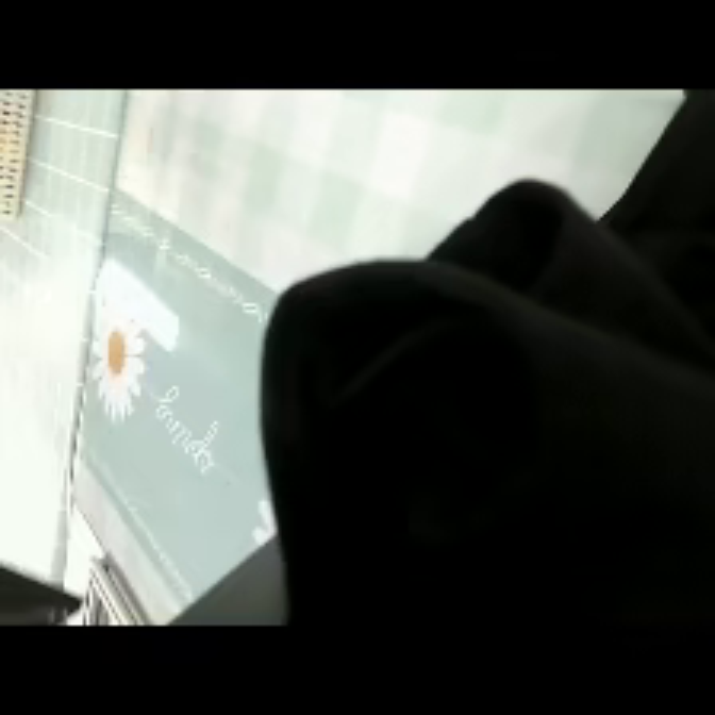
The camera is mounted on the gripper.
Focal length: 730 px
**How much extra depth does the spot at pixel (129,129) have over the spot at pixel (247,464)?
Options: 20.8 centimetres | 14.8 centimetres**
14.8 centimetres

**what is distance of the spot at pixel (483,138) to the camera
Options: 32.7 centimetres | 18.8 centimetres**
32.7 centimetres

**Looking at this photo, is the spot at pixel (311,164) or the spot at pixel (167,477) farther from where the picture was taken?
Options: the spot at pixel (167,477) | the spot at pixel (311,164)**
the spot at pixel (167,477)

